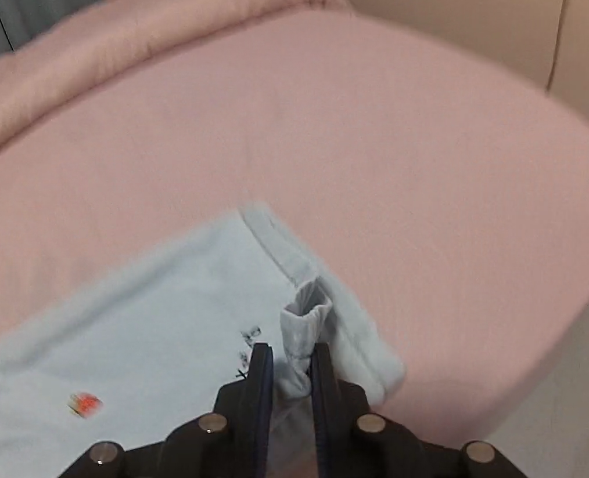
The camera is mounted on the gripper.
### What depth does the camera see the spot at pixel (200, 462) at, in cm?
6.0 centimeters or so.

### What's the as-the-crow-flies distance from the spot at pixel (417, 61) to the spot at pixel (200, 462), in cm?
approx 44.9 centimeters

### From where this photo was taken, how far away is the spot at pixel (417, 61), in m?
0.380 meters or so.

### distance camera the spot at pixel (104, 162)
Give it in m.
It's about 0.332 meters away.

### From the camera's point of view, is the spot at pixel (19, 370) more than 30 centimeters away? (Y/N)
N

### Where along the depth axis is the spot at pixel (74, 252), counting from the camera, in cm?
About 24.8 centimeters.

